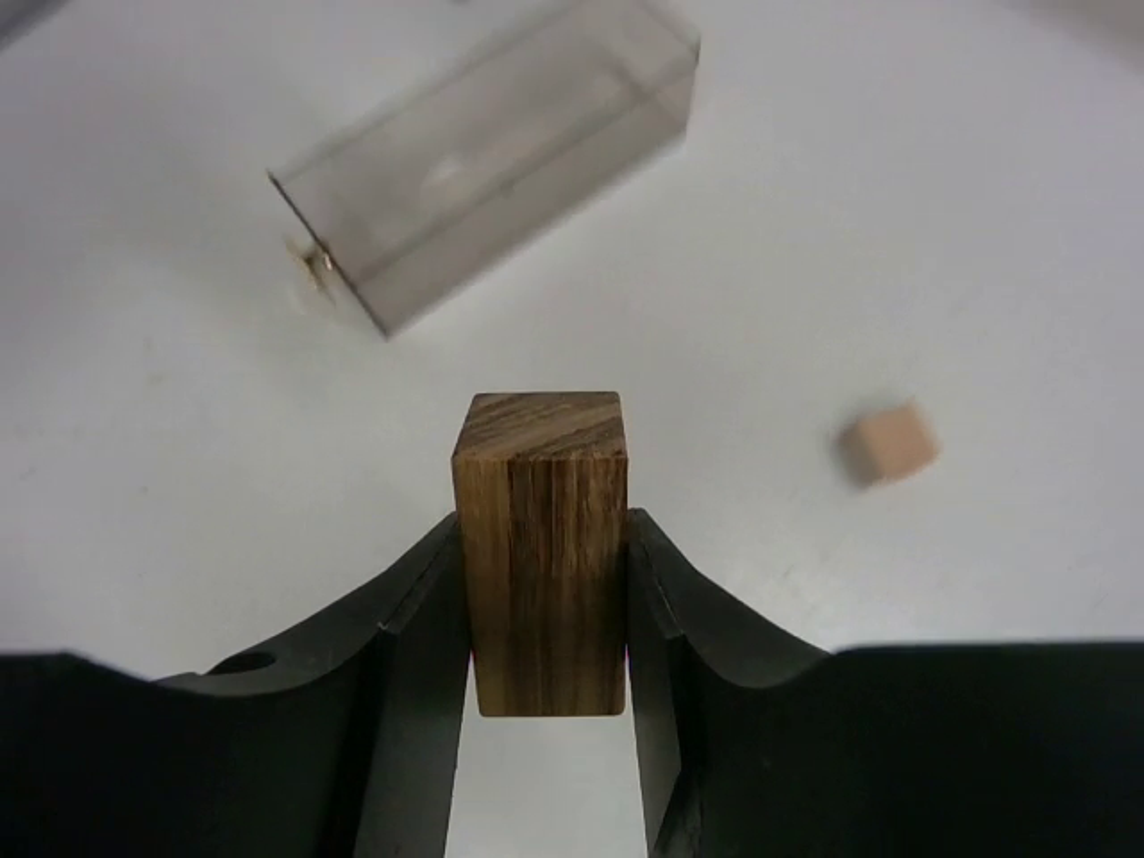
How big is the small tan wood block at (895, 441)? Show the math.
Actual size ≈ 4.0 cm
Endpoints: (854, 462), (927, 425)
Size in pixels = √((927 − 854)² + (462 − 425)²) = 82 px
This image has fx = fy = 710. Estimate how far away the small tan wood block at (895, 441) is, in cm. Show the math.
Distance from the camera = focal length × actual size ÷ size in pixels = 710 × 4.0 ÷ 82 = 34.6 cm
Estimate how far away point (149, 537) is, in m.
0.363
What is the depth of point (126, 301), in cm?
40.7
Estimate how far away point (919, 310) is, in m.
0.371
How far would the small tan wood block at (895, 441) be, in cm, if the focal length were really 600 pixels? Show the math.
Distance from the camera = focal length × actual size ÷ size in pixels = 600 × 4.0 ÷ 82 = 29.3 cm
